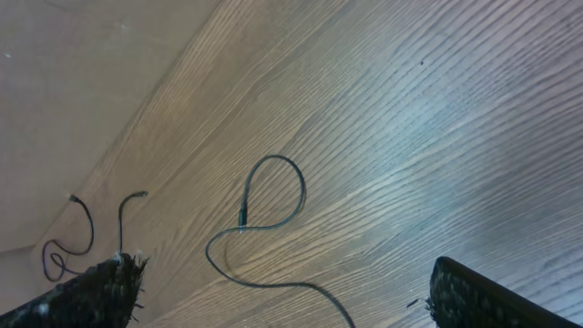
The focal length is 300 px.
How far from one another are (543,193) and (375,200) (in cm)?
17.2

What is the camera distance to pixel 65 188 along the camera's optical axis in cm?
71.7

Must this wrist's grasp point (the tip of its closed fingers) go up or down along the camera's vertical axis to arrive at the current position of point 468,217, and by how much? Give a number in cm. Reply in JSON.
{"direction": "down", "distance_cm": 2.8}

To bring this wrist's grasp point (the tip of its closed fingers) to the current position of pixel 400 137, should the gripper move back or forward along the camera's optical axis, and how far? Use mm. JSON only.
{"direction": "forward", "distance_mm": 271}

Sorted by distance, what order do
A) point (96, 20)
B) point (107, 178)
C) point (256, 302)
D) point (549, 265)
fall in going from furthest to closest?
1. point (107, 178)
2. point (256, 302)
3. point (96, 20)
4. point (549, 265)

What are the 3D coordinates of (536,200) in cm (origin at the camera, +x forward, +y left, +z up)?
(30.4, -25.8, -4.0)

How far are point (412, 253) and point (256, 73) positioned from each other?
340 mm

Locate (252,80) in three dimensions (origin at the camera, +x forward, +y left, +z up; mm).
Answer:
(468, 57, 130)

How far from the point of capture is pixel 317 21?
1.344 ft

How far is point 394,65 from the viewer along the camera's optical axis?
36.4cm

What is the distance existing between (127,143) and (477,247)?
0.66 m

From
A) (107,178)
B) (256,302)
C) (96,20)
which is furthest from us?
(107,178)

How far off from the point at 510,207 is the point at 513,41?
6.89 inches

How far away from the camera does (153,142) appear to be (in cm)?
59.3

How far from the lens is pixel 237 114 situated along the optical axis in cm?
48.6

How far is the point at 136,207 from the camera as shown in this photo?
634 mm

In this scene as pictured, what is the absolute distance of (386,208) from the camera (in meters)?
0.38

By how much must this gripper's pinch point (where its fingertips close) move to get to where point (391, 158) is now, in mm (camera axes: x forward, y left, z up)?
(278, -129, 40)

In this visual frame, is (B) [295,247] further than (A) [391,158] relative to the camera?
Yes

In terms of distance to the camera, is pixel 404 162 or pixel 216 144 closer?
pixel 404 162

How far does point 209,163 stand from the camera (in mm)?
522

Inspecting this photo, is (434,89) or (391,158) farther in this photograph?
(391,158)

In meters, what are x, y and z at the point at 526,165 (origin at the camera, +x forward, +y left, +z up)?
(0.307, -0.248, -0.003)

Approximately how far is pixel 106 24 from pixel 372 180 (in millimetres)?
436

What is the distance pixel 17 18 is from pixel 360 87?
0.43 metres

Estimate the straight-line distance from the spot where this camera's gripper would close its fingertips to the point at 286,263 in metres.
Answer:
0.38

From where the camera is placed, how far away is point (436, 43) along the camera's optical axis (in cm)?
34.1
